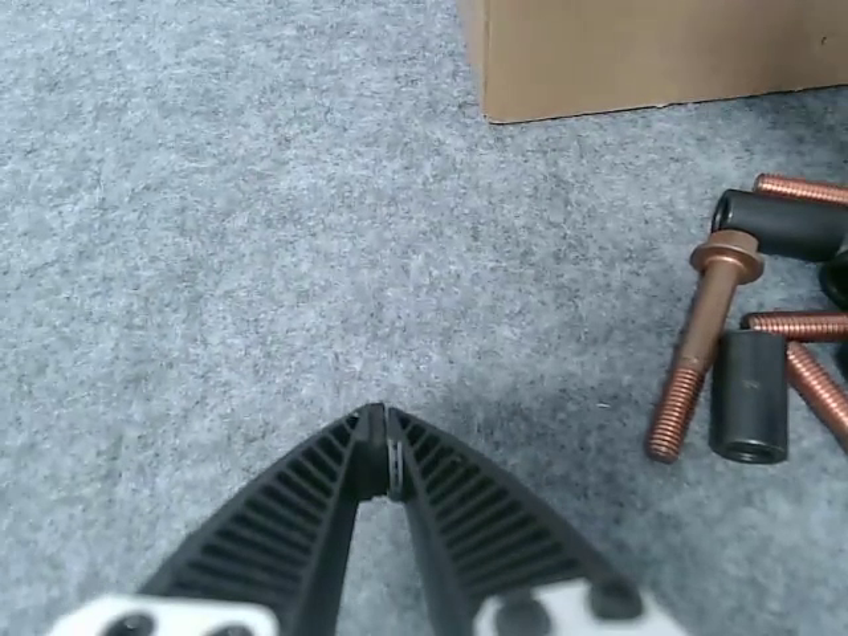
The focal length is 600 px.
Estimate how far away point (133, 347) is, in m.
0.196
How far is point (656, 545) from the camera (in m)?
0.161
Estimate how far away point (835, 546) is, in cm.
15.8
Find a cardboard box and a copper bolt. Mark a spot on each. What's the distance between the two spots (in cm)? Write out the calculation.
Cardboard box: pixel (549, 58), depth ≈ 20.4 cm
Copper bolt: pixel (729, 261), depth ≈ 18.3 cm
Gap in the image plane ≈ 8.7 cm
Depth gap = 20.4 − 18.3 = 2.1 cm
Straight-line distance = √(gap in the image plane² + depth gap²) = √(8.7² + 2.1²) = 8.9 cm
